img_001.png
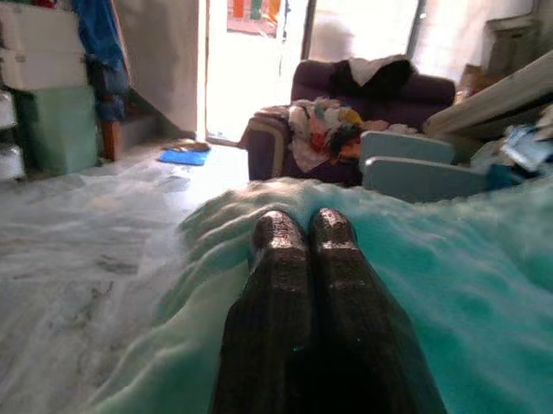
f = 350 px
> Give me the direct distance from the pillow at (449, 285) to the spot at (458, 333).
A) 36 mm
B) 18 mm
B
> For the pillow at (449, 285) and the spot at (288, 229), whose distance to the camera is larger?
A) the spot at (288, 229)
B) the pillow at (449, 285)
B
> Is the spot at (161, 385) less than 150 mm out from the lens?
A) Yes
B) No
A
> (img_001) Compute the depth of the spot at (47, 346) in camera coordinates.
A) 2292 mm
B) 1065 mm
B
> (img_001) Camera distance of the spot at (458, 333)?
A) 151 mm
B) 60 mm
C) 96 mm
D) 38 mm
C
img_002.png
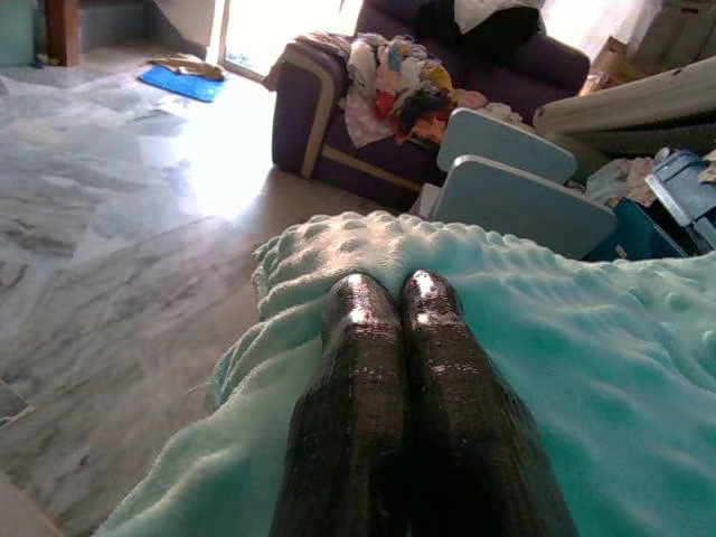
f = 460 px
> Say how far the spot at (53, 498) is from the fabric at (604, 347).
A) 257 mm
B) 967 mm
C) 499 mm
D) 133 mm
B
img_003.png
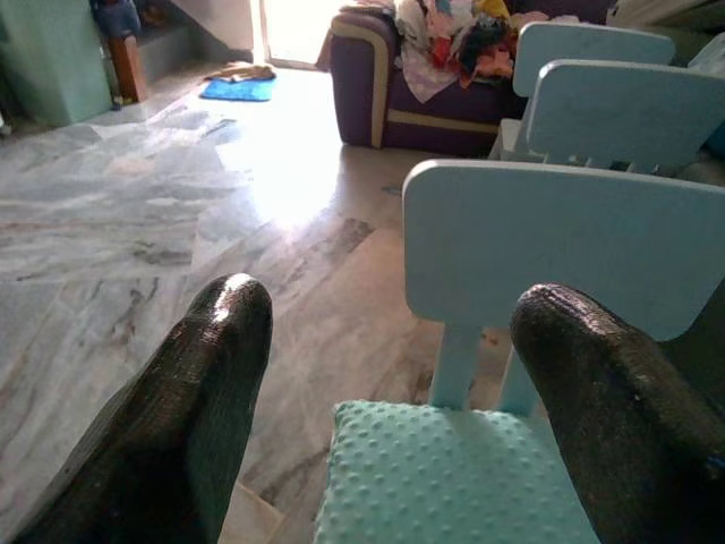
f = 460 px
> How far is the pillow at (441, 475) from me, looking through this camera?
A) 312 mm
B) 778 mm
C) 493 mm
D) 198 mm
C
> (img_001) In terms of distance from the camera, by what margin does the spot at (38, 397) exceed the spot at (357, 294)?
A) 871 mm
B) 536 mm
A
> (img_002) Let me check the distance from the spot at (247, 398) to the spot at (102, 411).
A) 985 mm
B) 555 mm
A
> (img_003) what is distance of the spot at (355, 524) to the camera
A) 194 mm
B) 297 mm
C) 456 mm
C
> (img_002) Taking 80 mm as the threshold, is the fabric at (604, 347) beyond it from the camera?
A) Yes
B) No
A
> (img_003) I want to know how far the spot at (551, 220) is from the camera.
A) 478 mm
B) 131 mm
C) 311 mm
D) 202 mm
A
